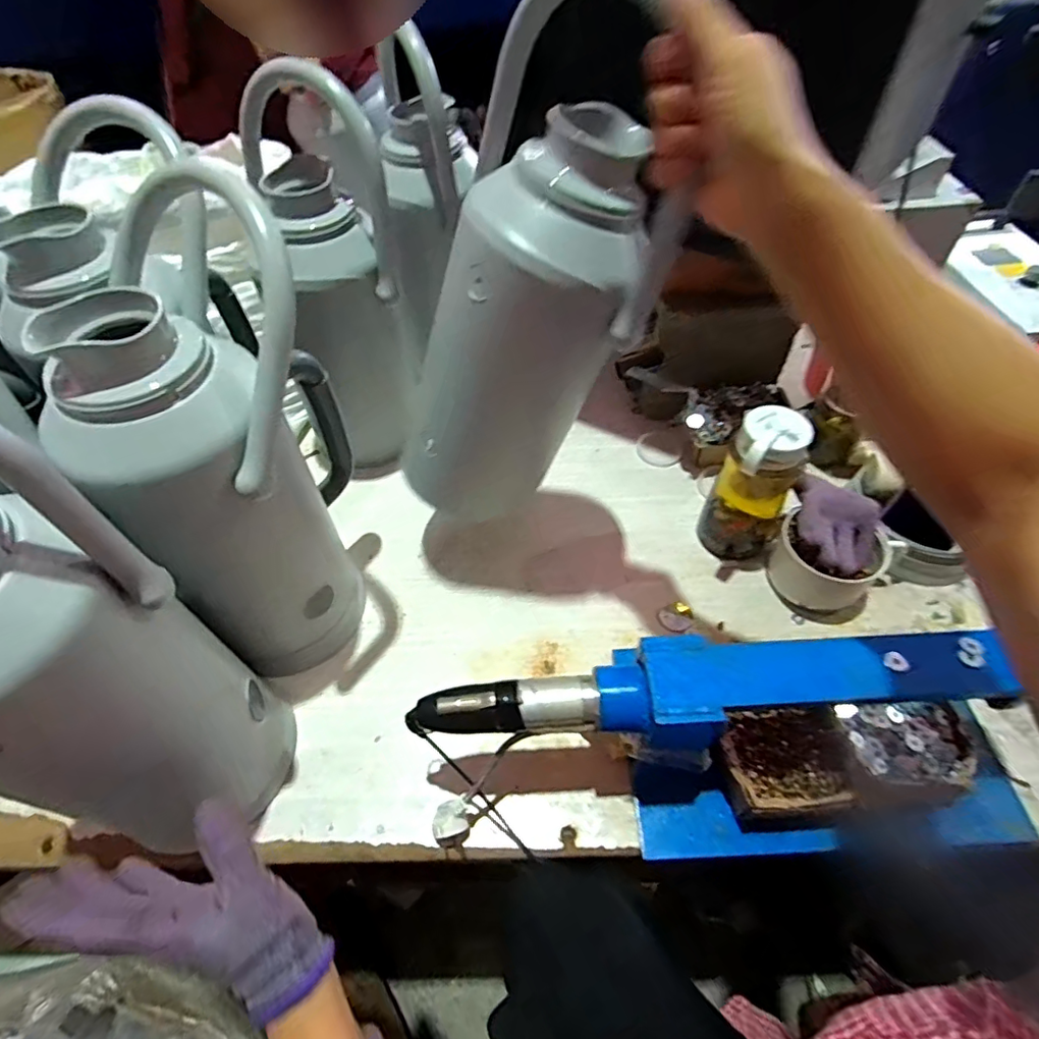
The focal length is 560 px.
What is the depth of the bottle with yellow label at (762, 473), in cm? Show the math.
Endpoints: (788, 407), (722, 561)
Real span ≈ 19.0 cm
Apparent span = √((788 − 722)² + (561 − 407)²) = 168 px
Distance = focal length × real span ÷ apparent span = 560 × 19.0 ÷ 168 = 63.3 cm
